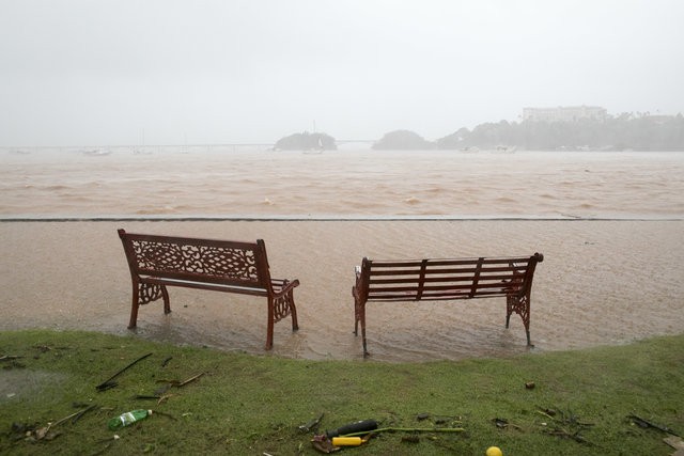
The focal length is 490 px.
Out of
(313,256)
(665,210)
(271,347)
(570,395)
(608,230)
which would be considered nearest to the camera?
(570,395)

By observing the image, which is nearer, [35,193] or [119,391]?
[119,391]

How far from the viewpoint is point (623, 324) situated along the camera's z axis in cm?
596

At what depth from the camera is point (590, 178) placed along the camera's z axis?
3372 cm

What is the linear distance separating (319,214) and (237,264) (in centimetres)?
950

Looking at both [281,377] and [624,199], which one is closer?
[281,377]

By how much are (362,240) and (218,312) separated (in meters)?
4.82

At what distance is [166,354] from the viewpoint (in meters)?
4.83

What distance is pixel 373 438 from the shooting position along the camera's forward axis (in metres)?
3.40

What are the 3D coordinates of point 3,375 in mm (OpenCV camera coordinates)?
(-2959, 1290, 4320)

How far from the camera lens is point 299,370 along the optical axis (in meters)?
4.51

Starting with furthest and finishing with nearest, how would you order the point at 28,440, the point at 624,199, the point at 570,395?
the point at 624,199
the point at 570,395
the point at 28,440

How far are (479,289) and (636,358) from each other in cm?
159

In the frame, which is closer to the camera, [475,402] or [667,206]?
[475,402]

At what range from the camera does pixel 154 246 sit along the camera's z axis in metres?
5.40

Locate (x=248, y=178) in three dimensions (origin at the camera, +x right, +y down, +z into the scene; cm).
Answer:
(-675, -355, 3566)

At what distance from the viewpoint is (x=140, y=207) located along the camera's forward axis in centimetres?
1855

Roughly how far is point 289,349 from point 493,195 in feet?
64.4

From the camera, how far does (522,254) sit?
961cm

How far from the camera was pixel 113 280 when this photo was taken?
790 cm

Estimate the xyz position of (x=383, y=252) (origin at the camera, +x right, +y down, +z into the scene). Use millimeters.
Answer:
(811, 484, 9734)

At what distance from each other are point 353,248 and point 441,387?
5.98 meters

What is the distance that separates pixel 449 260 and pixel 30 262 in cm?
782
